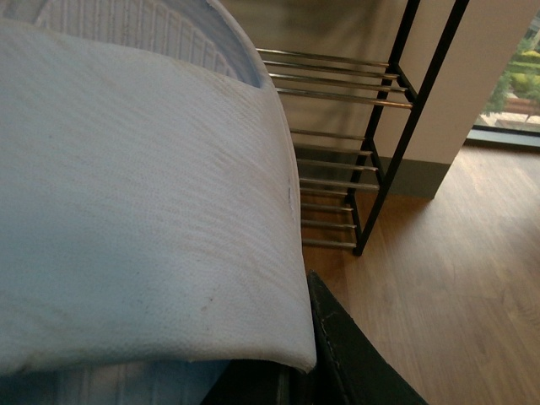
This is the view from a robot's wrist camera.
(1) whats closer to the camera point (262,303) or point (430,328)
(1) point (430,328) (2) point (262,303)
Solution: 2
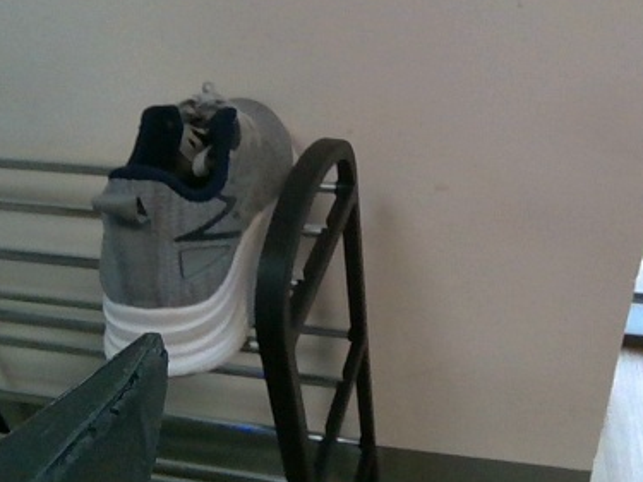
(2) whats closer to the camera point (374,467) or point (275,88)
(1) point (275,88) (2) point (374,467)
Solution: 1
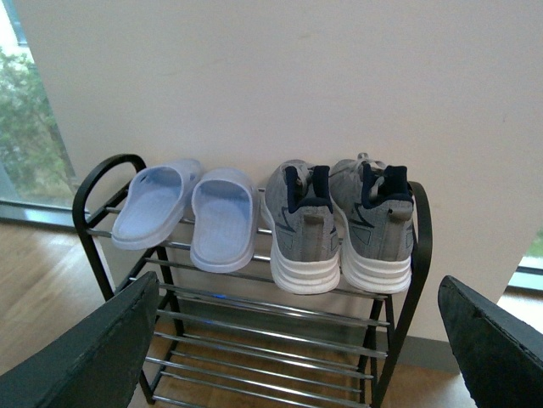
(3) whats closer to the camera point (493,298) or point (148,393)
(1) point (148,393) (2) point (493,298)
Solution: 2
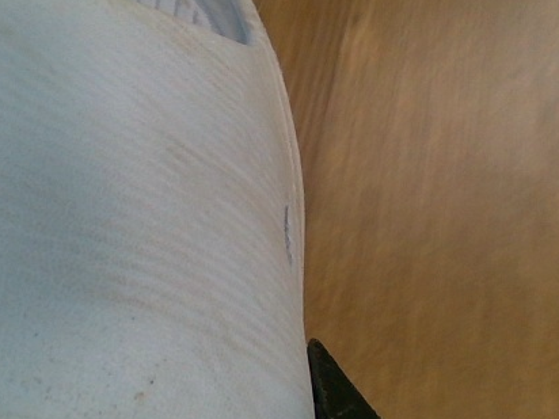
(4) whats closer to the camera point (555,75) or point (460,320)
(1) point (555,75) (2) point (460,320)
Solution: 2
